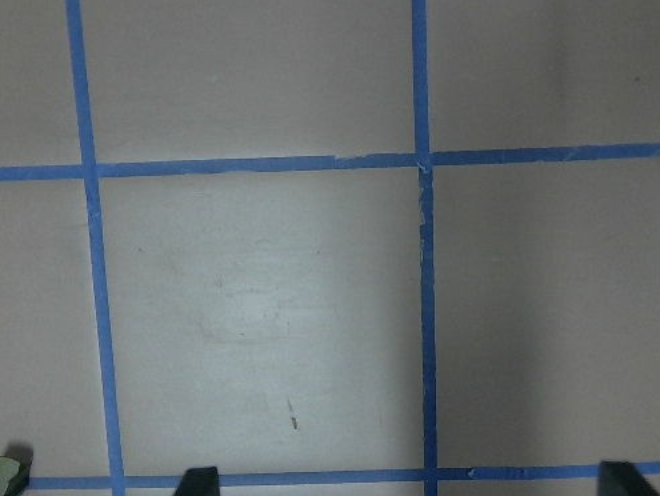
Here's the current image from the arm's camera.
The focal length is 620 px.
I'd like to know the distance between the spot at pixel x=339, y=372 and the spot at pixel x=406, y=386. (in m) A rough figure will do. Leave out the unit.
0.05
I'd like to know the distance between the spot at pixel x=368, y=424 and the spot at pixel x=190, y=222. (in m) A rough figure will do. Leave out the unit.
0.20
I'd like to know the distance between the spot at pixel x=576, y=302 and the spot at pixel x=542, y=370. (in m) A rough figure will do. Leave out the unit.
0.06
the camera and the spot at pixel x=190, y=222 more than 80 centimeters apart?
no
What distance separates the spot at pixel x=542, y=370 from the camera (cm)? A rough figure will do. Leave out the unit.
45
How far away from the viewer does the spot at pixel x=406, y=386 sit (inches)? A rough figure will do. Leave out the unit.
18
